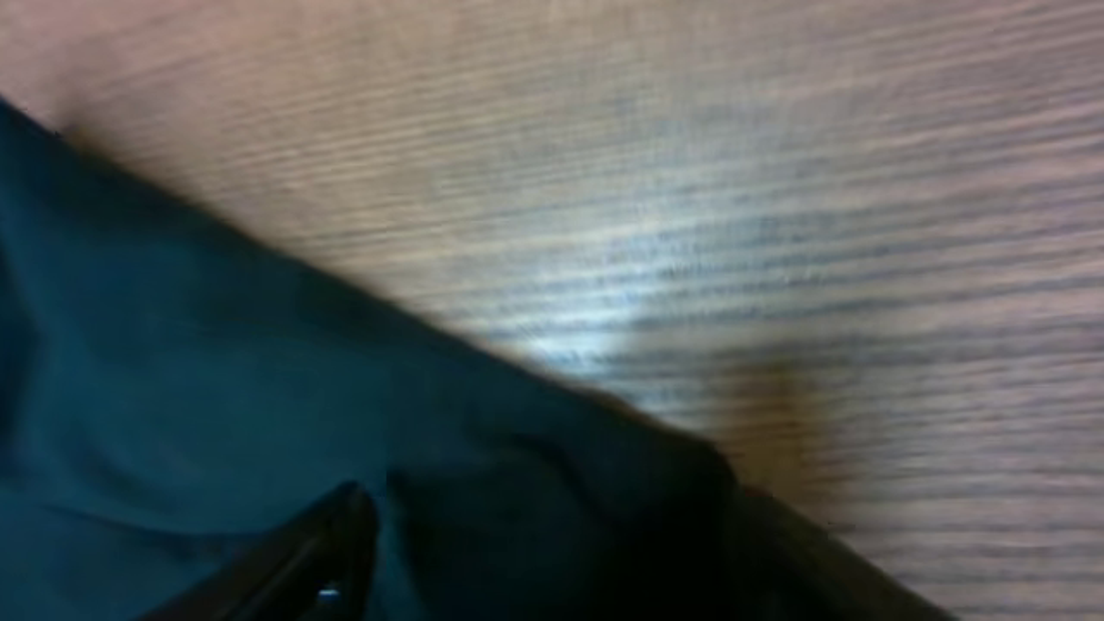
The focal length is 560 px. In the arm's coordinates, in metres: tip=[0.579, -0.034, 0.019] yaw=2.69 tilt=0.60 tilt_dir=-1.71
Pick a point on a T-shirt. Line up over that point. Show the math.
T-shirt: at (261, 414)
Spot straight below the gripper: (566, 491)
Offset right in the picture ≈ -0.074 m
Offset up in the picture ≈ 0.014 m
Picture right, in the arm's axes = (cos(yaw), sin(yaw)) = (cos(2.69), sin(2.69)) = (-0.900, 0.436)
Picture up, in the arm's axes = (-sin(yaw), cos(yaw)) = (-0.436, -0.900)
Move = offset right × picture right + offset up × picture up = -0.074 × (-0.900, 0.436) + 0.014 × (-0.436, -0.900) = (0.060, -0.045) m
Goal = tip + move = (0.579, -0.034) + (0.060, -0.045) = (0.639, -0.079) m
Distance to move = √(0.060² + (-0.045)²) = 0.075 m
Lined up to begin with (within 0.02 m)? 0.075 ≥ 0.02, so no
